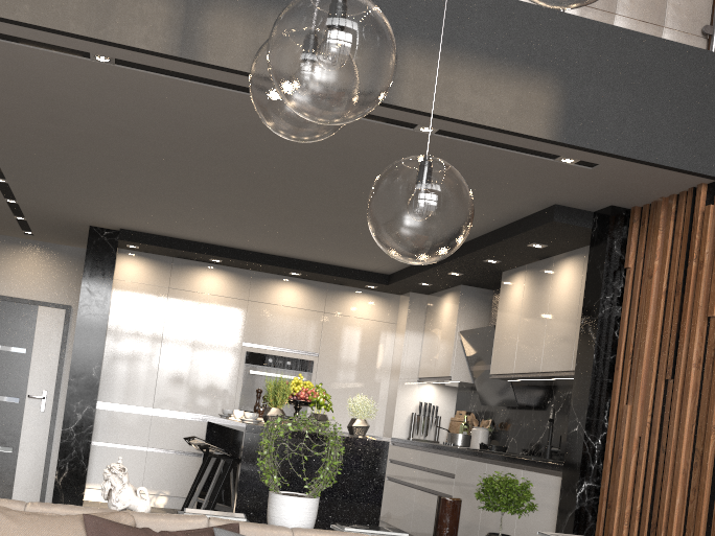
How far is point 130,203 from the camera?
692cm

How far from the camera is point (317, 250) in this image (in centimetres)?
782

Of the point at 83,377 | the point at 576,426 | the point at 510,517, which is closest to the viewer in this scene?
the point at 576,426

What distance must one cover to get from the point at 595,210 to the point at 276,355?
403 cm

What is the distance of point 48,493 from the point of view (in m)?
8.94

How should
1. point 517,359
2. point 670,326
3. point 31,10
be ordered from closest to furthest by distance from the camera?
point 31,10 → point 670,326 → point 517,359

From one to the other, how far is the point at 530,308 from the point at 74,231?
4295 mm

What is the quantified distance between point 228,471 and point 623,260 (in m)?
2.69

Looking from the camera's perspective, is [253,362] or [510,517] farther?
[253,362]

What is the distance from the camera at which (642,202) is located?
514 centimetres

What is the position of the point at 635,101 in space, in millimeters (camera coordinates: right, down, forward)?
(1313, -774, 4482)

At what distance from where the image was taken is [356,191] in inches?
225

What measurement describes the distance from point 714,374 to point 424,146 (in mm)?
1775

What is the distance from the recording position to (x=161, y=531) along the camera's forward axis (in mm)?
3105

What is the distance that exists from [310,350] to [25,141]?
12.6 feet

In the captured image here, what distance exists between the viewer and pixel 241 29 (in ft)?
13.2

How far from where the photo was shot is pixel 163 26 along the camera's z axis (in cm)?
394

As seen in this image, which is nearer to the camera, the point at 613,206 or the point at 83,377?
the point at 613,206

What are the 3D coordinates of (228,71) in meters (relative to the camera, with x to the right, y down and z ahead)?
(-0.55, -0.82, 4.03)

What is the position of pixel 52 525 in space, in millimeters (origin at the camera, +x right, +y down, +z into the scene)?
(-1015, 851, 2957)

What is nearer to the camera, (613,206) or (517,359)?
(613,206)

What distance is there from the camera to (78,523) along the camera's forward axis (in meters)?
3.00

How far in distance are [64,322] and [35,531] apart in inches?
259
